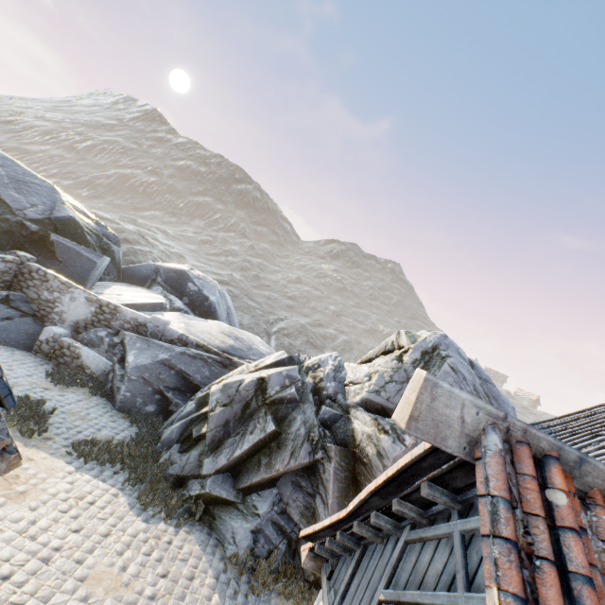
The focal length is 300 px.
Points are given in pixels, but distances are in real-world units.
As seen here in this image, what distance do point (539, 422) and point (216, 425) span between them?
9.74 m

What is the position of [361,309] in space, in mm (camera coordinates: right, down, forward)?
(15405, 1849, 78875)

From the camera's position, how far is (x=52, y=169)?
6719cm

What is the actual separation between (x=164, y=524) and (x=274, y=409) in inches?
150

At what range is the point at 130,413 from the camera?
11.1 metres

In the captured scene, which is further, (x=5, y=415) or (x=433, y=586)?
(x=5, y=415)

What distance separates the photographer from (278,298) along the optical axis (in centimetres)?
5881

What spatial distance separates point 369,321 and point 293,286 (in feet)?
65.4

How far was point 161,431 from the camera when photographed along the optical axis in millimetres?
10453

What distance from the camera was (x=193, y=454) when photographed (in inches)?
356

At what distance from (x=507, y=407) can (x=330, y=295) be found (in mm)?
64997

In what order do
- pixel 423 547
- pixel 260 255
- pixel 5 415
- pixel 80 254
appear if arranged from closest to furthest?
pixel 423 547 → pixel 5 415 → pixel 80 254 → pixel 260 255

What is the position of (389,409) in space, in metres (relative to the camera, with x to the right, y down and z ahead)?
(2.47, 3.03, 8.55)

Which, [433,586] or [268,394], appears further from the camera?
[268,394]

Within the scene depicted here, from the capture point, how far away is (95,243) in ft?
61.9

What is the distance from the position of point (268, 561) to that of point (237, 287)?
43957 millimetres

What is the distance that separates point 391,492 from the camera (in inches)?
101

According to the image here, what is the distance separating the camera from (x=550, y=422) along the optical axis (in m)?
9.01

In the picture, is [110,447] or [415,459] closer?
[415,459]

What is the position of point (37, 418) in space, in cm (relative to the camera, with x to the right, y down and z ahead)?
(-742, 324, 846)

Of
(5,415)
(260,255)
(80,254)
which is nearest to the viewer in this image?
(5,415)

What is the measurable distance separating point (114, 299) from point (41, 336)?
4.18 meters

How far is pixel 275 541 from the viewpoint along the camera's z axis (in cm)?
773
